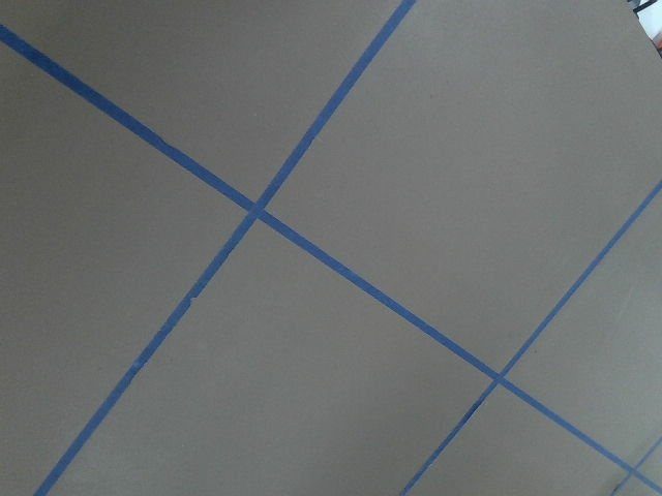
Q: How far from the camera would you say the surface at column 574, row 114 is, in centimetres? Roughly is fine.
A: 52
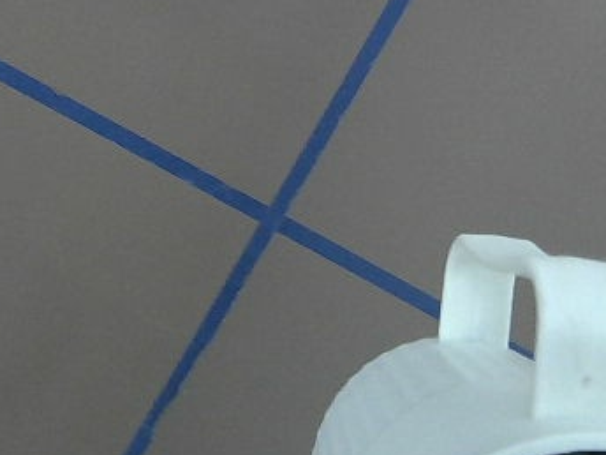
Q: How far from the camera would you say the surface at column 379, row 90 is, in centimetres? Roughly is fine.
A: 44
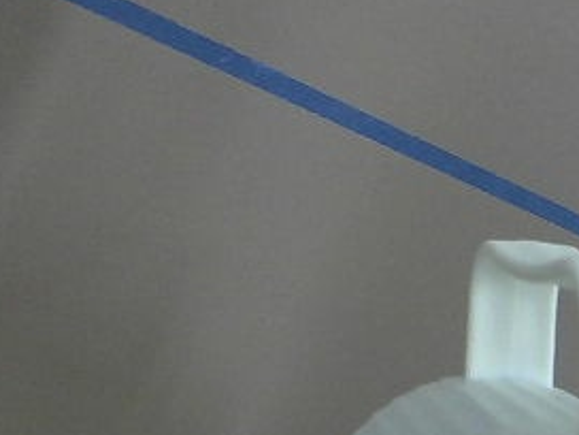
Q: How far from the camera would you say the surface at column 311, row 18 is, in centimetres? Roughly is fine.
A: 40
